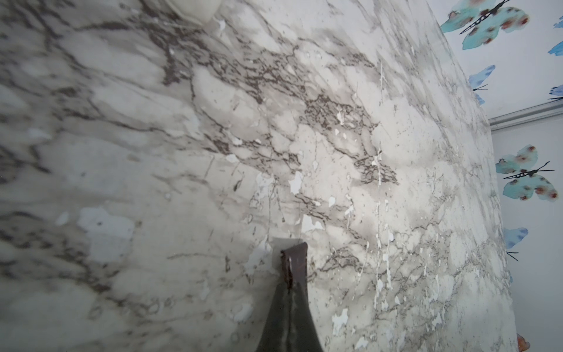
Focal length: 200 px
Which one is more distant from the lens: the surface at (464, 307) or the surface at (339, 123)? The surface at (464, 307)
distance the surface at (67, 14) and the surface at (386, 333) ~23.0 cm
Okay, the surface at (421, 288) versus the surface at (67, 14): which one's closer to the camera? The surface at (67, 14)
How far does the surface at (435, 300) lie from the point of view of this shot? ~20.7 cm
